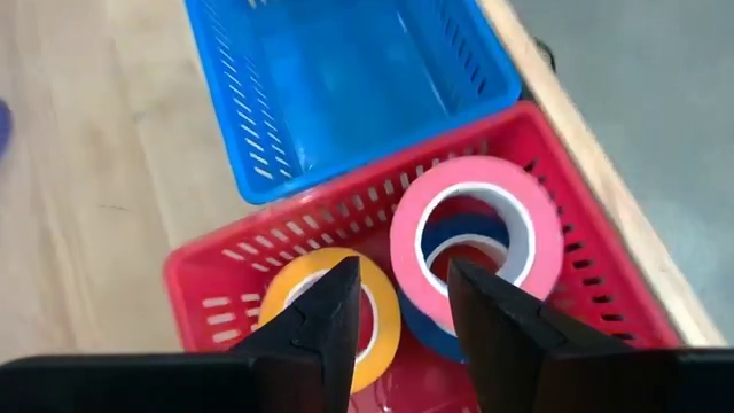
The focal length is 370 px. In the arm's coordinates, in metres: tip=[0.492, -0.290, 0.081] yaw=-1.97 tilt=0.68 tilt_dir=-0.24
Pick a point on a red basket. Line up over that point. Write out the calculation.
Red basket: pixel (574, 258)
Spot straight below the gripper: (411, 278)
Offset right in the picture: about 0.063 m
Offset up in the picture: about 0.008 m
Picture right, in the arm's axes = (cos(yaw), sin(yaw)) = (cos(-1.97), sin(-1.97)) = (-0.389, -0.921)
Picture up, in the arm's axes = (-sin(yaw), cos(yaw)) = (0.921, -0.389)
Move = offset right * picture right + offset up * picture up = 0.063 * (-0.389, -0.921) + 0.008 * (0.921, -0.389) = (-0.017, -0.061) m
New position = tip + move = (0.492, -0.290) + (-0.017, -0.061) = (0.475, -0.351) m
Distance to move = sqrt((-0.017)^2 + (-0.061)^2) = 0.063 m
Lined up before the move (within 0.02 m)? 0.063 >= 0.02, so no
